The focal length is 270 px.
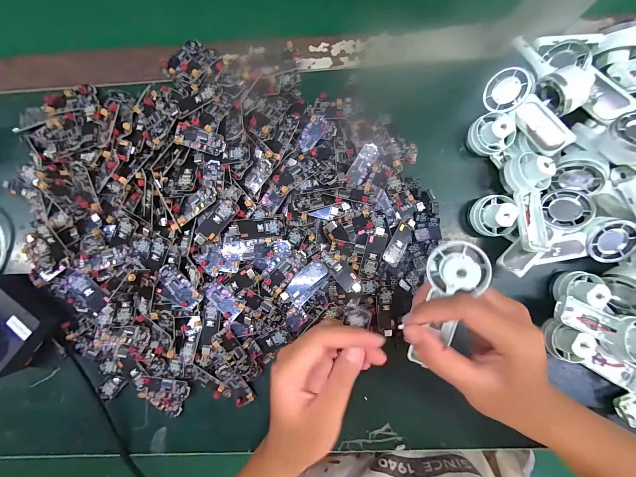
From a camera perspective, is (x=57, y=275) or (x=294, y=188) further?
(x=57, y=275)

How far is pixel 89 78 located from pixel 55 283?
9.25 inches

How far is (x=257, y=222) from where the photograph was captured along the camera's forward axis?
25.5 centimetres

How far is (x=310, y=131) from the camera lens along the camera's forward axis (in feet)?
0.924

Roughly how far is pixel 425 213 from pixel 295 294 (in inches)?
6.07

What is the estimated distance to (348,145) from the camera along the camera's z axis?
10.97 inches

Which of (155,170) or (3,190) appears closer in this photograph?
(155,170)

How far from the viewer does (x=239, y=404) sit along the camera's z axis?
272mm

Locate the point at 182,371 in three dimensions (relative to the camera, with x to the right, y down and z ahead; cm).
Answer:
(-13.6, 13.4, 27.2)

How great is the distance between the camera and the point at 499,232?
26.3 centimetres

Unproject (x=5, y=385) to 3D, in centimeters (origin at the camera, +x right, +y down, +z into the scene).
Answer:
(-33.6, 15.8, 29.0)

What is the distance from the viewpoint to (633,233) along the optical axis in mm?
238

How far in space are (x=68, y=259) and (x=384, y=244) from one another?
324 millimetres

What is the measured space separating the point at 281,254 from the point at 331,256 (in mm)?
48

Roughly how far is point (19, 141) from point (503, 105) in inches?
20.24

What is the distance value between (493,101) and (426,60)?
0.271 feet

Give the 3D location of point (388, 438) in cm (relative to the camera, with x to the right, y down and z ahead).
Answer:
(7.0, 20.0, 27.0)

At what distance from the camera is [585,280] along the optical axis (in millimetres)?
256

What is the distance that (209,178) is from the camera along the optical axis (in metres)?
0.247

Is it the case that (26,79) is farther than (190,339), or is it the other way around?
(26,79)

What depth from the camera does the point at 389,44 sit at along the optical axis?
295mm
